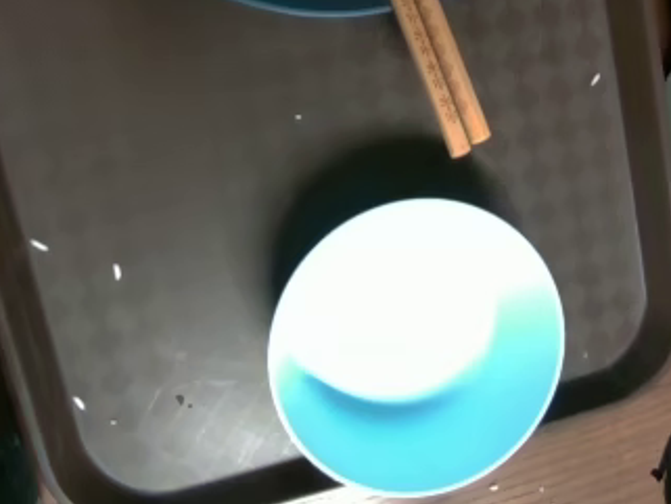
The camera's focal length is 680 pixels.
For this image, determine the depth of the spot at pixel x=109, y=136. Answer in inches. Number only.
11
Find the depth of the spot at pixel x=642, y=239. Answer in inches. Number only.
13
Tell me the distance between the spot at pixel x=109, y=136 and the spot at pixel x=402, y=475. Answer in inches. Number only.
7
